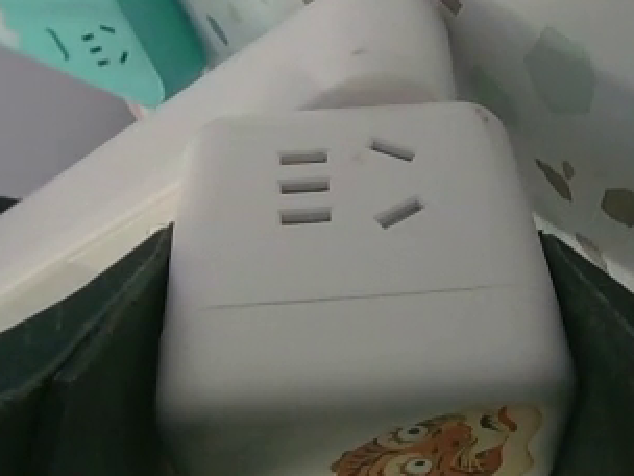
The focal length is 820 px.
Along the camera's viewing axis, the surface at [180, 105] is 6.8 in out.
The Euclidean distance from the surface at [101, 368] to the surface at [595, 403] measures 2.5 in.
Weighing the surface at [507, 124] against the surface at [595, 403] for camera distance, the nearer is the surface at [595, 403].
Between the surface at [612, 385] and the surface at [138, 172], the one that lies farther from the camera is the surface at [138, 172].
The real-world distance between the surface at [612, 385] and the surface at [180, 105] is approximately 4.2 in.
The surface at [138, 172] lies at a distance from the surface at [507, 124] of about 3.0 in.
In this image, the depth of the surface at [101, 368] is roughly 4.0 in.
